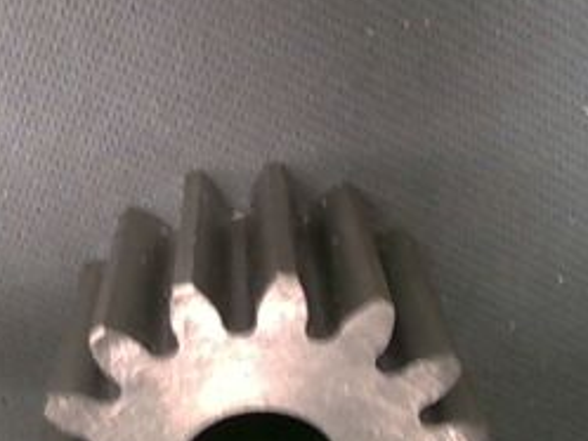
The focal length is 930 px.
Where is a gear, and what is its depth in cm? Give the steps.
Location: (263, 404)
Edges: (62, 372), (483, 434)
Apparent size = sqrt((483 - 62)^2 + (434 - 372)^2) = 426 px
Real size ≈ 3.9 cm
Distance from the camera = focal length * real size / apparent size = 930 * 3.9 / 426 = 8.5 cm
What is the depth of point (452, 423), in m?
0.083
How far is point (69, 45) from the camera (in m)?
0.096
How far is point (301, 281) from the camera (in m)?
0.081
